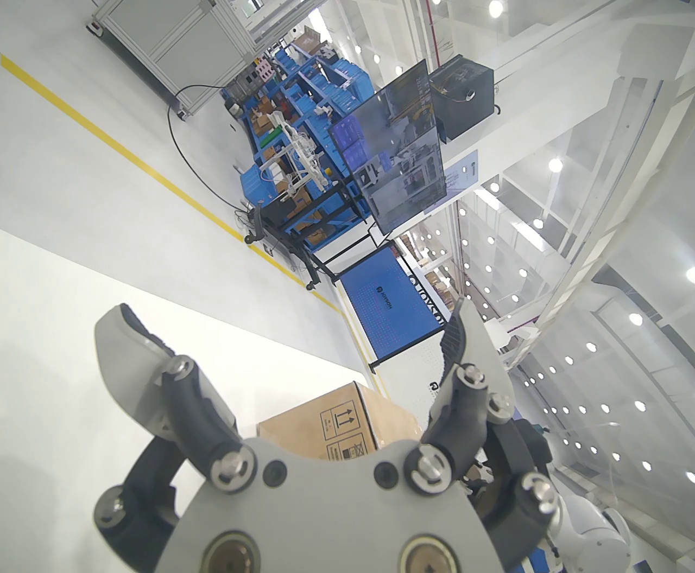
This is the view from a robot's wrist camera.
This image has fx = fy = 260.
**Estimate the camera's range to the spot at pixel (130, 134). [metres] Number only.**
1.55

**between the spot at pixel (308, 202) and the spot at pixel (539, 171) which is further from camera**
spot at pixel (539, 171)

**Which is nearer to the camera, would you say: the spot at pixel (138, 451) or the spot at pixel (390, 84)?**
spot at pixel (138, 451)

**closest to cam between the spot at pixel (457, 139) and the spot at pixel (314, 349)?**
spot at pixel (314, 349)

